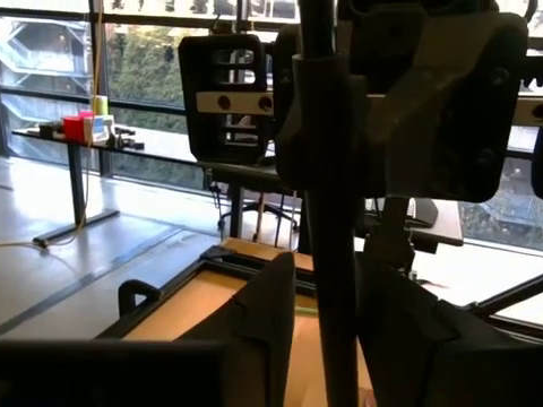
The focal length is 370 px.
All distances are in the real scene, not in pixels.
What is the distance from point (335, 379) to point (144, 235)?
9.961 feet

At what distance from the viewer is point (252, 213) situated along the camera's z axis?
10.399 feet

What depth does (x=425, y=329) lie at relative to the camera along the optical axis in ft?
0.202

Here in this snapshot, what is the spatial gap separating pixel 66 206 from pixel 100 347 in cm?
375.0

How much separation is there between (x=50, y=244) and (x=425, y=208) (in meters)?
2.605

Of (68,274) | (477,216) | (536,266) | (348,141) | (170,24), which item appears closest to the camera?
(348,141)

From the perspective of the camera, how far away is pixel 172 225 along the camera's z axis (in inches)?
125.51

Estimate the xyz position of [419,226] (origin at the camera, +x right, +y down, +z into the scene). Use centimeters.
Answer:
(38.6, 6.1, 93.9)

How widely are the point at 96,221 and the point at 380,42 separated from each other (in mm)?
3349

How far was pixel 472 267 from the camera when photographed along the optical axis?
2686 millimetres

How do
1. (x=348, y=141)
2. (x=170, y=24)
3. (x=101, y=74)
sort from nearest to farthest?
(x=348, y=141) → (x=170, y=24) → (x=101, y=74)

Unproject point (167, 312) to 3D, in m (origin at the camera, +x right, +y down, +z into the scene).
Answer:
(-0.176, 0.186, 0.628)

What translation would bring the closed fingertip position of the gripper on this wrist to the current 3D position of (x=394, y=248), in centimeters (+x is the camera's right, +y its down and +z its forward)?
(19.9, 5.7, 51.8)

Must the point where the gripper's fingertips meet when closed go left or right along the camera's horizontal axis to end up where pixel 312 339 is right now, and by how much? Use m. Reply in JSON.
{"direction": "right", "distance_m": 0.053}

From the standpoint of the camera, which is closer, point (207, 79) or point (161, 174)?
point (207, 79)

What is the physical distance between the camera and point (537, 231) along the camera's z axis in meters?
3.001

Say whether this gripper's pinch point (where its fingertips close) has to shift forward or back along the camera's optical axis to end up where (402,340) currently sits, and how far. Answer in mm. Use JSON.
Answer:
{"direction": "back", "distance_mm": 40}

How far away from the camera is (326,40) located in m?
0.074

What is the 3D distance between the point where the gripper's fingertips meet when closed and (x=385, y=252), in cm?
55.6

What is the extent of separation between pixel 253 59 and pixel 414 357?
0.151 meters

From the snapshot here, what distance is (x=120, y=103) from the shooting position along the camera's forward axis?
385.9 centimetres

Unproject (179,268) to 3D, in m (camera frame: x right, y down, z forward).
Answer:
(-0.628, 0.445, 2.524)

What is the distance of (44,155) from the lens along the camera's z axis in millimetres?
4303

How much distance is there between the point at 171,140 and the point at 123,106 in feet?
5.737

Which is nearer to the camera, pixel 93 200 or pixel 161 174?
pixel 93 200

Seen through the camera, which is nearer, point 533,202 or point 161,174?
point 533,202

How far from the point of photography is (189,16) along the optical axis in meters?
3.385
